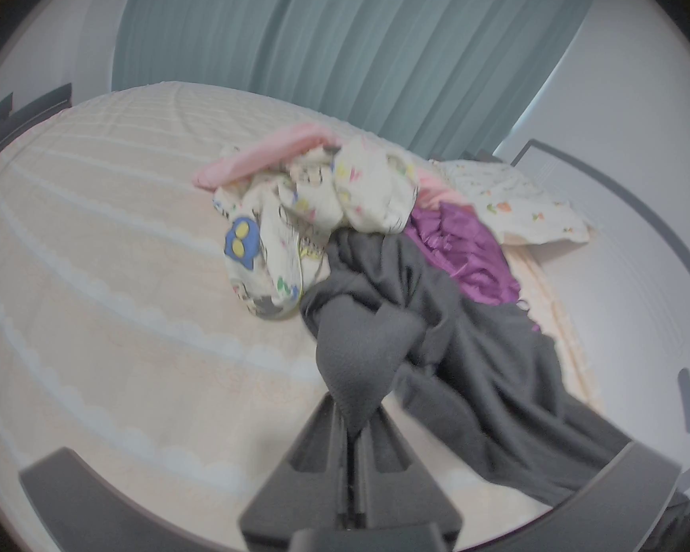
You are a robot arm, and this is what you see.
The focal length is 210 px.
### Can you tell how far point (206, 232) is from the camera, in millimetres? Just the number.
169

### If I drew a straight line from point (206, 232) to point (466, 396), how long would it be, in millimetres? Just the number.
259

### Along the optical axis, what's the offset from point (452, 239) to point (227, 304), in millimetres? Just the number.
-107

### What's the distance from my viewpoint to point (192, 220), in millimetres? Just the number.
171

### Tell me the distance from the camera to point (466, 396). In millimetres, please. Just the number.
125

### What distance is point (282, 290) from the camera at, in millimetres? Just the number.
131

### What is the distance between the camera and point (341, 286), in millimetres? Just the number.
142

